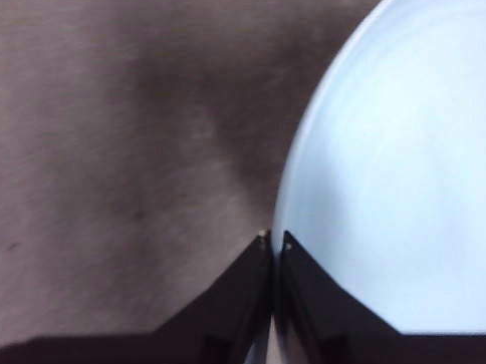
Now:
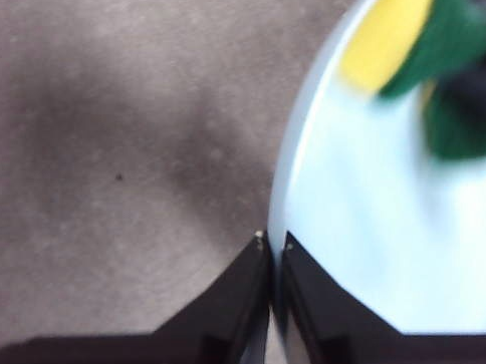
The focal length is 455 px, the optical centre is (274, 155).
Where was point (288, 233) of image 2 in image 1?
on the gripper
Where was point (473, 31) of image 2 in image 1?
out of view
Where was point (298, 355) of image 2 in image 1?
on the gripper
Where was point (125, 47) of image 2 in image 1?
hidden
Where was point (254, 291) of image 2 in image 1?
on the gripper
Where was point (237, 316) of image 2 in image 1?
on the gripper
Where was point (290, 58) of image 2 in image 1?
out of view
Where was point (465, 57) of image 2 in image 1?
out of view
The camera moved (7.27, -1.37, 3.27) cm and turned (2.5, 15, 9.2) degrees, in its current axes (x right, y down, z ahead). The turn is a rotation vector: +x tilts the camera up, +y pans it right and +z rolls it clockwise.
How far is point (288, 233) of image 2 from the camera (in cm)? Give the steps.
Same point in image 1: it moves with the camera, so can't triangulate
Depth ≈ 12.7 cm
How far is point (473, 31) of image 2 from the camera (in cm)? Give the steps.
Same point in image 1: out of view, so can't triangulate
Depth ≈ 15.9 cm
